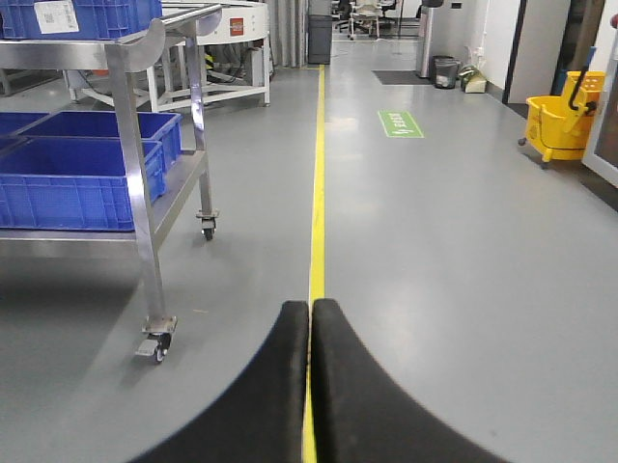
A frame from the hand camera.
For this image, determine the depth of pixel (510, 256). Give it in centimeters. 200.5 cm
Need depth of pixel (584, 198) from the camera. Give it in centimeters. 255.1 cm
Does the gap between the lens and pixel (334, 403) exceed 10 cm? no
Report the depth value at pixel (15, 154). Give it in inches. 57.1 in
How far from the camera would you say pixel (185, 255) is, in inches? 77.7 in
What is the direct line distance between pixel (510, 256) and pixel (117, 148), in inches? 61.9 in
